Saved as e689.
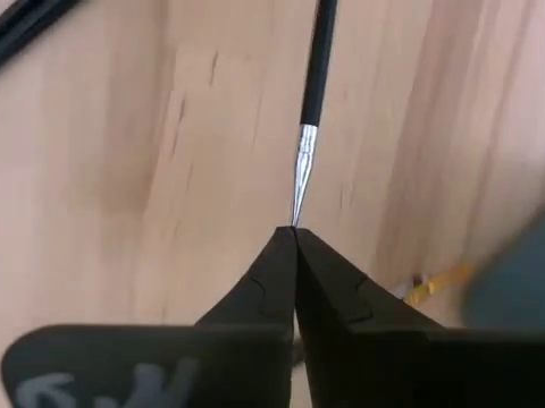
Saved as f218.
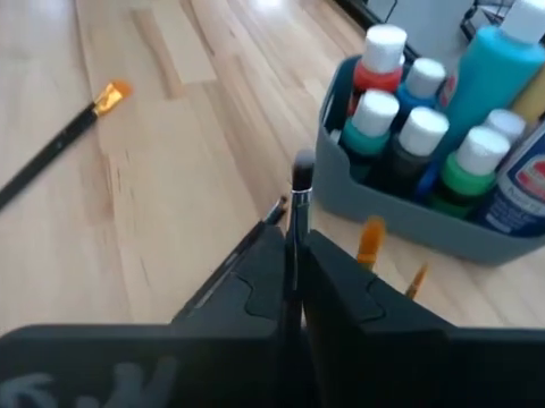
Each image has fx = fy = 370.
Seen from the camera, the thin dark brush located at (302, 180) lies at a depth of 0.098 meters.
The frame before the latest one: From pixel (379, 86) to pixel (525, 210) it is 0.104 meters.
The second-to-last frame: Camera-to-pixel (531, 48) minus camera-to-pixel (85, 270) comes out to 0.024 meters.
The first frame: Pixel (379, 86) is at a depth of 0.168 meters.
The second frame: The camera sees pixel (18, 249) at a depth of 0.249 meters.
